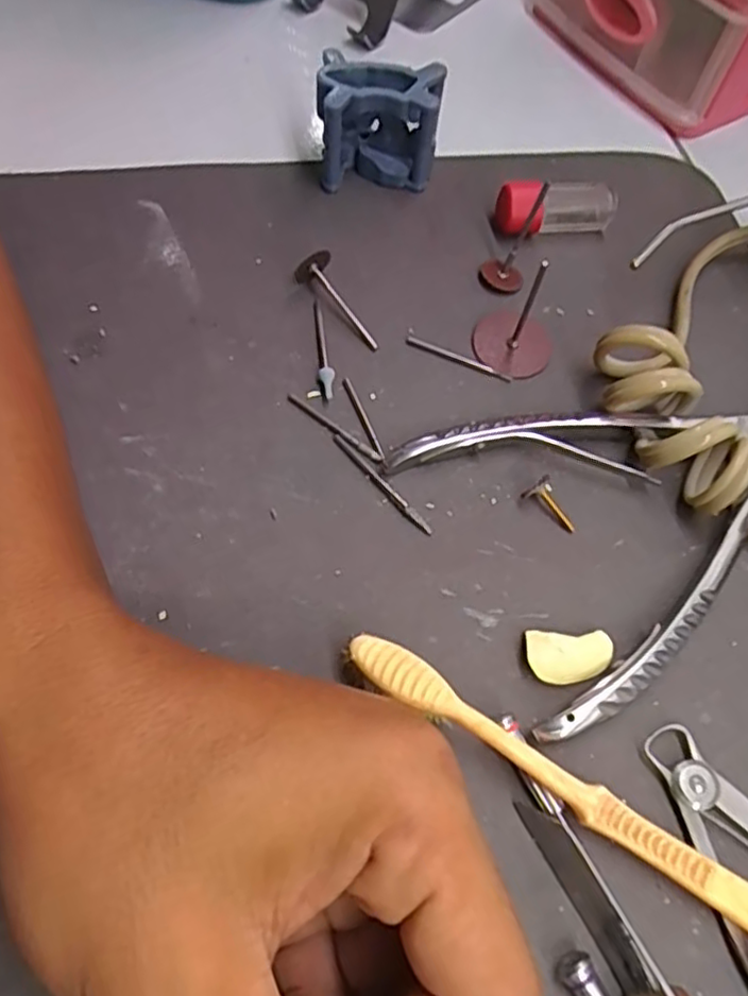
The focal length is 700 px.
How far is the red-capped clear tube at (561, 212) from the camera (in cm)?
30.6
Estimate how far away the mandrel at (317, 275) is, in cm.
27.4
